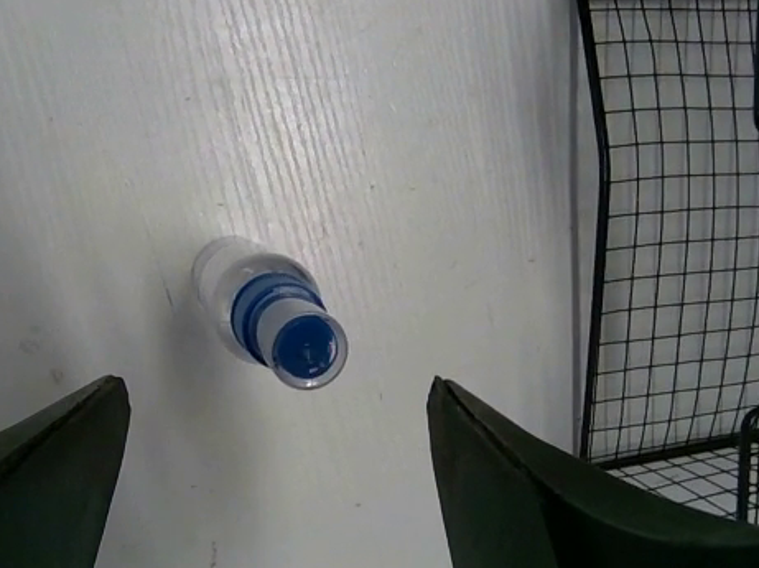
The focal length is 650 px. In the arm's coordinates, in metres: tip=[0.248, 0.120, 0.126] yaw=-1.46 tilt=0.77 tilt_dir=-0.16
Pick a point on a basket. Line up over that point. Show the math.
Basket: pixel (703, 12)
Where the gripper would land: (254, 367)
Error right in the picture ~ 0.212 m
Error up in the picture ~ 0.132 m
Picture right, in the arm's axes = (cos(yaw), sin(yaw)) = (cos(-1.46), sin(-1.46)) = (0.111, -0.994)
Picture up, in the arm's axes = (-sin(yaw), cos(yaw)) = (0.994, 0.111)
Move = error right * picture right + error up * picture up = 0.212 * (0.111, -0.994) + 0.132 * (0.994, 0.111) = (0.155, -0.196) m
Goal = tip + move = (0.248, 0.120) + (0.155, -0.196) = (0.403, -0.076) m
Distance to move = sqrt(0.155**2 + (-0.196)**2) = 0.250 m
Already lined up (within 0.02 m)? 0.250 >= 0.02, so no
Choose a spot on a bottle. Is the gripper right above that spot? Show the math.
Bottle: pixel (260, 300)
Where the gripper would land: (254, 367)
Error right in the picture ~ -0.003 m
Error up in the picture ~ 0.020 m
Picture right, in the arm's axes = (cos(yaw), sin(yaw)) = (cos(-1.46), sin(-1.46)) = (0.111, -0.994)
Picture up, in the arm's axes = (-sin(yaw), cos(yaw)) = (0.994, 0.111)
Move = error right * picture right + error up * picture up = -0.003 * (0.111, -0.994) + 0.020 * (0.994, 0.111) = (0.020, 0.005) m
Goal = tip + move = (0.248, 0.120) + (0.020, 0.005) = (0.268, 0.125) m
Distance to move = sqrt(0.020**2 + 0.005**2) = 0.021 m
Lined up (within 0.02 m)? 0.021 >= 0.02, so no
